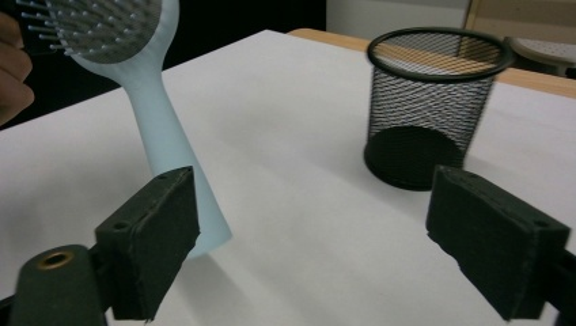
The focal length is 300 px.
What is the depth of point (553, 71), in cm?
148.3
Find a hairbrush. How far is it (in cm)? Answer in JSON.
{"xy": [113, 33], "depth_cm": 14.9}
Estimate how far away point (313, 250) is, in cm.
20.3
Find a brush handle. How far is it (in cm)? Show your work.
Location: (170, 154)
Endpoints: (152, 171), (193, 153)
Span in the image = sqrt((193 - 152)**2 + (171 - 153)**2) = 45 px
True span ~ 2.3 cm
Distance = focal length * true span / span in the image = 300 * 2.3 / 45 = 15.3 cm
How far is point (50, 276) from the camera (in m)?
0.05
